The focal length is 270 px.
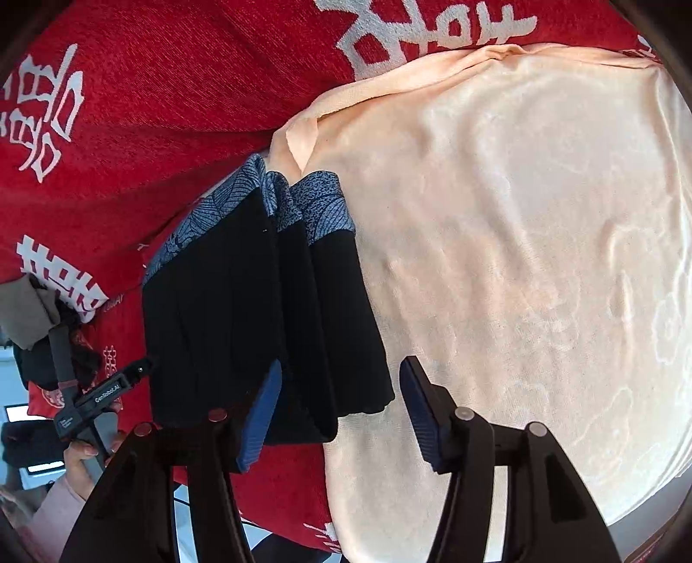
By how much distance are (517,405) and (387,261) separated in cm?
13.2

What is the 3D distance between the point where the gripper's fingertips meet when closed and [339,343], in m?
0.027

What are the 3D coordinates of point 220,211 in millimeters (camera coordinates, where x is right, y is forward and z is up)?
(-90, 179, 62)

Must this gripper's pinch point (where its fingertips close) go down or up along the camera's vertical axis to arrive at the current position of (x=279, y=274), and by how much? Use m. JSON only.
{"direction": "up", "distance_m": 0.049}

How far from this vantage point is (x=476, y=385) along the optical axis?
5.67 inches

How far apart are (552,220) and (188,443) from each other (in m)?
0.219

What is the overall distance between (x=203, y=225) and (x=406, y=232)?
158 millimetres

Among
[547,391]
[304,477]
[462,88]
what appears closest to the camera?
[547,391]

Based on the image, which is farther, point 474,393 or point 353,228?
point 353,228

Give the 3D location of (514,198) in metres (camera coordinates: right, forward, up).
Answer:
(0.117, 0.141, 0.064)

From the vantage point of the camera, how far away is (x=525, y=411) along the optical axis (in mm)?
126

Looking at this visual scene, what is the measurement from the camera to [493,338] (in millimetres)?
143

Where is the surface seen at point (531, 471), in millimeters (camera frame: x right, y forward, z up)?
(51, 45, -47)

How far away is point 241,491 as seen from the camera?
0.252 m

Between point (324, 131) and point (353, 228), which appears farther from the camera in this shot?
point (324, 131)

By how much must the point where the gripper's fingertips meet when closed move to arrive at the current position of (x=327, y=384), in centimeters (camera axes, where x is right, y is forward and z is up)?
(-0.8, 1.0, -1.2)

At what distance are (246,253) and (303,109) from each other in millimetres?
152

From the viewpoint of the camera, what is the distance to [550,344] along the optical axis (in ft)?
0.407

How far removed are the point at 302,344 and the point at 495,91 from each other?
0.827ft

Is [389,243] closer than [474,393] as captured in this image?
No

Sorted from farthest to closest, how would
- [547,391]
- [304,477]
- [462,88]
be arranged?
[304,477]
[462,88]
[547,391]

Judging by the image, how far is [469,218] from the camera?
0.514ft

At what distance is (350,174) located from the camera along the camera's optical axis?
20.5 cm

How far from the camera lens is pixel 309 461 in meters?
0.195

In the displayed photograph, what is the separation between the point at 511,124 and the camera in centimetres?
14.2

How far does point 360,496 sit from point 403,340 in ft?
0.451

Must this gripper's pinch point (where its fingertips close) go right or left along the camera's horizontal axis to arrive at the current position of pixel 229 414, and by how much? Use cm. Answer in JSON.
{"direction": "left", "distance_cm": 3.9}
